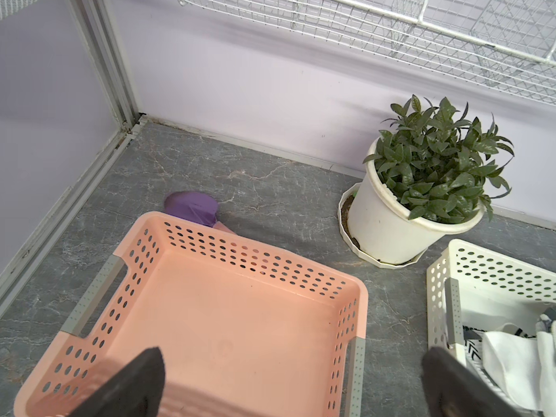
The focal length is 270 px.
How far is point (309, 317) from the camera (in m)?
0.380
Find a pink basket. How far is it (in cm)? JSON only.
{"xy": [253, 319], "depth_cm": 36.7}
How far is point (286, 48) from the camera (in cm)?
42.8
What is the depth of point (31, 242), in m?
0.414
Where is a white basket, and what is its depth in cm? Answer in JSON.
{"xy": [507, 289], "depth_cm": 44.1}
